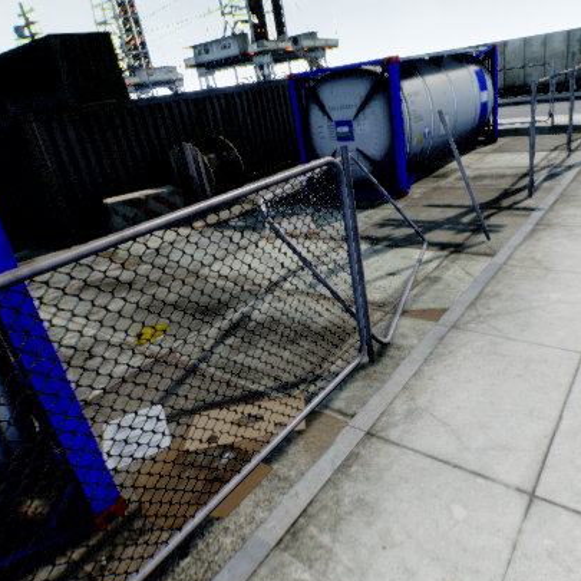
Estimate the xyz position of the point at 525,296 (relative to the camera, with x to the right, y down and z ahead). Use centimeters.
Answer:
(290, 7, 539)

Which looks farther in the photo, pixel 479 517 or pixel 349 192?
pixel 349 192

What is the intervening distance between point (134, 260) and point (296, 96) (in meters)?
5.62

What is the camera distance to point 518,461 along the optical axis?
10.8ft

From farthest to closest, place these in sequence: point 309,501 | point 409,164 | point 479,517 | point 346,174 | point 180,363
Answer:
point 409,164 > point 180,363 > point 346,174 > point 309,501 > point 479,517

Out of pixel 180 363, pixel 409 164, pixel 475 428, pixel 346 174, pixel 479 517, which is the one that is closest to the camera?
pixel 479 517

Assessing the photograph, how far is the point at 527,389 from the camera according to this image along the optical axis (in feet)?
12.9

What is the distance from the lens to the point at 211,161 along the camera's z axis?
1202cm

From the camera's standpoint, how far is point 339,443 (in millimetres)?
3830

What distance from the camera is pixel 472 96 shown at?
12.9 meters

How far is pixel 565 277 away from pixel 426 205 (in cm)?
431

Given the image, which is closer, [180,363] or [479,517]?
[479,517]

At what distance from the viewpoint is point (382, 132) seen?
10.3 m

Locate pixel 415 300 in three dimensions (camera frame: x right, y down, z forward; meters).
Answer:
(1.63, 0.12, 5.82)

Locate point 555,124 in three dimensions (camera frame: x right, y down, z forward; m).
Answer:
(10.09, -6.32, 16.35)

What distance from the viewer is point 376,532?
3041 mm

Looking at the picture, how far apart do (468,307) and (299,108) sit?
7963 mm

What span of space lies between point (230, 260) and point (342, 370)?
4.35 metres

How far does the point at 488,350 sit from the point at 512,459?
57.2 inches

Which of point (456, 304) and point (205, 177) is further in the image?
point (205, 177)

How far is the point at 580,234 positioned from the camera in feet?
22.2

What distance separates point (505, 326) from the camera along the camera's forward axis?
489 cm

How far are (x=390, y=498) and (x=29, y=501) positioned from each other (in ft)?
9.56
